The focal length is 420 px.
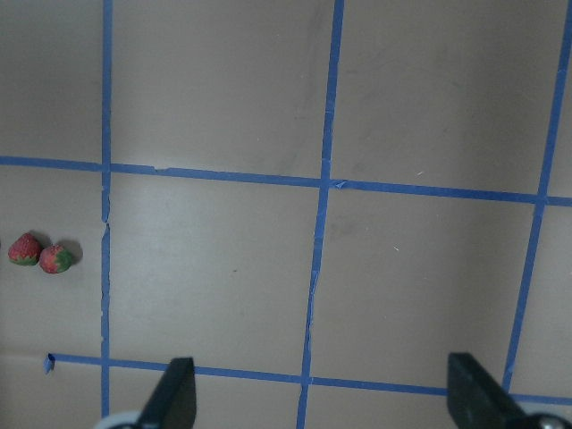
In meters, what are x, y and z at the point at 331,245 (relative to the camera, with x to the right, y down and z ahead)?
(0.050, 0.034, 0.471)

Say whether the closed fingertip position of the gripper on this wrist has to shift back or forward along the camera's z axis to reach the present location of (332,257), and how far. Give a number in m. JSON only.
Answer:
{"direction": "forward", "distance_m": 0.313}

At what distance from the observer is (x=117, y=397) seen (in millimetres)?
514

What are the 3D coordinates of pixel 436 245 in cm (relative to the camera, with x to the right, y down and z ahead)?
(16.8, 3.3, 46.7)

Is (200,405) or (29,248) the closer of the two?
(29,248)

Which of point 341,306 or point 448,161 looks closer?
point 448,161

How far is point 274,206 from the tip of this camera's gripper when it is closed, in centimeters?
31.4

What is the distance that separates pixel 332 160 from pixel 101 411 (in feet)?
1.38

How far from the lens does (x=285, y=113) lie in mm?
448

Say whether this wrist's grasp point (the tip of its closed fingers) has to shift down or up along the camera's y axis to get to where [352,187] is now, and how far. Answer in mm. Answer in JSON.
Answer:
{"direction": "up", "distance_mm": 89}

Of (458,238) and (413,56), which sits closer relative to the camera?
(413,56)

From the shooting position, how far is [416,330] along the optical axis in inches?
19.08

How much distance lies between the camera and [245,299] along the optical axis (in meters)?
0.49

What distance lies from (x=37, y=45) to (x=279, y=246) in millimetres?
342

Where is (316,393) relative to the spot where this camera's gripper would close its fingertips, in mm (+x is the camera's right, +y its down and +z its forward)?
(24, 158, 343)

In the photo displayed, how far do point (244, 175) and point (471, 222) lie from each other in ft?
0.84

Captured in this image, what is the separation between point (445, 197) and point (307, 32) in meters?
0.23

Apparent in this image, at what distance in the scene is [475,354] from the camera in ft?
1.60

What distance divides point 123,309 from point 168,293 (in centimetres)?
5.9

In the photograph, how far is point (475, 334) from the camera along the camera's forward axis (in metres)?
0.48

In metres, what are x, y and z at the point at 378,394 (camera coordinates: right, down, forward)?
(0.110, 0.216, 0.500)

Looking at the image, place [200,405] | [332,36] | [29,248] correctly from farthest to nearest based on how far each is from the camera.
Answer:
[200,405] > [29,248] > [332,36]

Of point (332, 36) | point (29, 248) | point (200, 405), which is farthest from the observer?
point (200, 405)

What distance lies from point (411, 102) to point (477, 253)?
18.4 centimetres

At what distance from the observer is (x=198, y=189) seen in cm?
46.6

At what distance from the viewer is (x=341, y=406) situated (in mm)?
505

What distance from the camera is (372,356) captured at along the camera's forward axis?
49.2 centimetres
